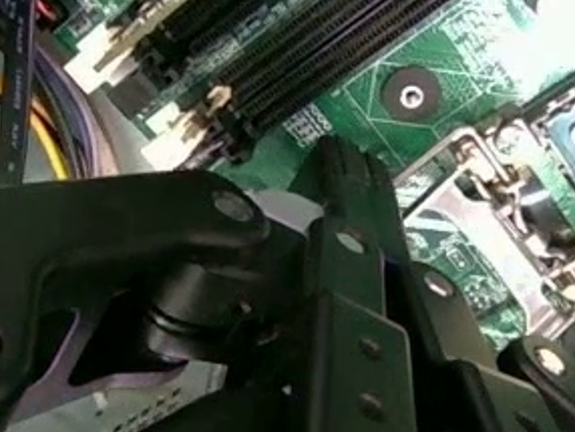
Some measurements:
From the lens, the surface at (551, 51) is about 15.6 centimeters away.
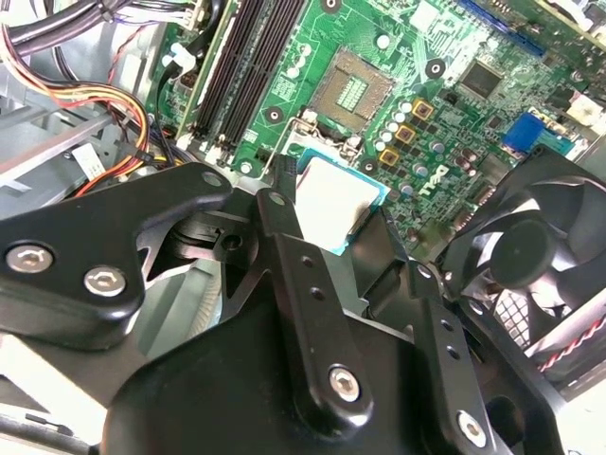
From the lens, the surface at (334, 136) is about 25.5 centimeters away.
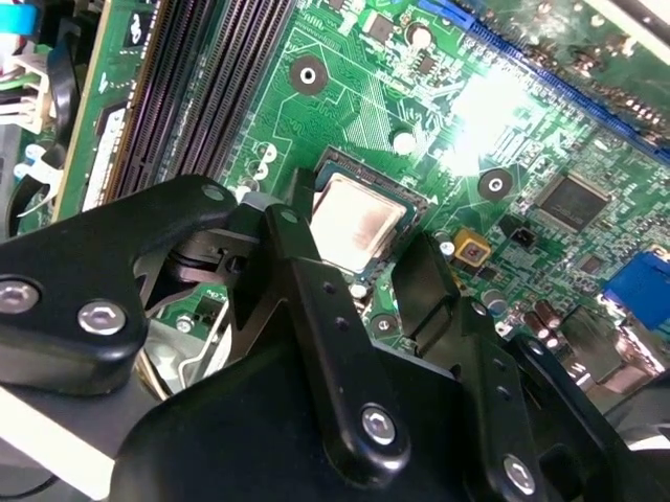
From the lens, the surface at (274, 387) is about 6.8 centimeters away.
